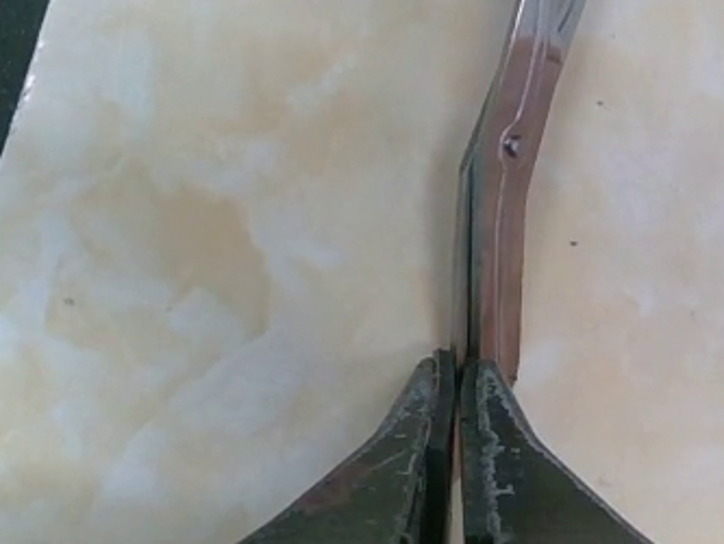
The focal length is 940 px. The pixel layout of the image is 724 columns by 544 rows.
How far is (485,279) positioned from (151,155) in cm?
5.4

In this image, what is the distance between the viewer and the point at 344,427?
14.9 centimetres

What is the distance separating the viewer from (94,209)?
134mm

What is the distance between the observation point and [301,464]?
14.8 centimetres

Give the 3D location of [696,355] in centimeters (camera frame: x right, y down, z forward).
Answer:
(6.2, 1.6, 16.9)

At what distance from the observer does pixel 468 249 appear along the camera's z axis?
151 millimetres

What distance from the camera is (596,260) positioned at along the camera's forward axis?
0.159 metres

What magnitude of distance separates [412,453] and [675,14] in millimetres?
97

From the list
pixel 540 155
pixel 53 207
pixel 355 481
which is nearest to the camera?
pixel 355 481

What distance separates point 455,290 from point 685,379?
5.1 cm

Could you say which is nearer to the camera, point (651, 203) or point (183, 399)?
point (183, 399)

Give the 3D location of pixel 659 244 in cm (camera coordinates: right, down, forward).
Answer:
(5.3, -0.5, 16.3)

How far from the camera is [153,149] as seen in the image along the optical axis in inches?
5.31

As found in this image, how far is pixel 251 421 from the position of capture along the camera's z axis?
14.5 centimetres

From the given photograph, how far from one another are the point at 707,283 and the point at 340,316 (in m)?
0.070

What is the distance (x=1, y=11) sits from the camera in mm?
141

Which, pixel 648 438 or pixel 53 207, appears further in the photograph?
pixel 648 438

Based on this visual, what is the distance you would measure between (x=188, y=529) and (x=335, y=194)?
0.054 meters

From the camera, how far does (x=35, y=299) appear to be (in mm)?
133

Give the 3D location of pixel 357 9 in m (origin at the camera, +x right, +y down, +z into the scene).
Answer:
(0.000, -0.039, 0.141)

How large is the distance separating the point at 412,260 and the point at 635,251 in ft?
0.138

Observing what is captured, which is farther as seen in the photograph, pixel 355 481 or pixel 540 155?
pixel 540 155

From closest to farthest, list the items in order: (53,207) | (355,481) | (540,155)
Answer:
(355,481)
(53,207)
(540,155)
